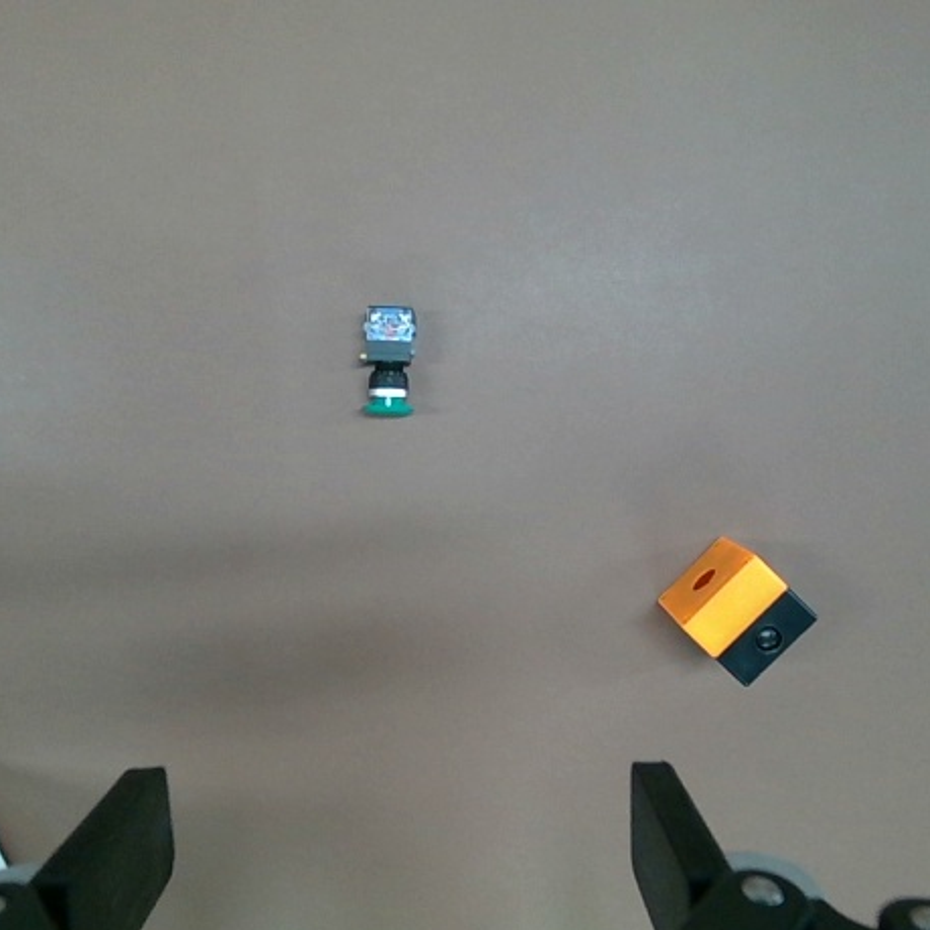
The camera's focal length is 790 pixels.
Prompt: How far in front of the end effector tip, along its axis, is the orange box at 732,608 (centimetres)? Round it. Number only.
Response: 37

Prompt: Which side would I find the orange box at 732,608 on relative to my fingers, left or right?
Response: right

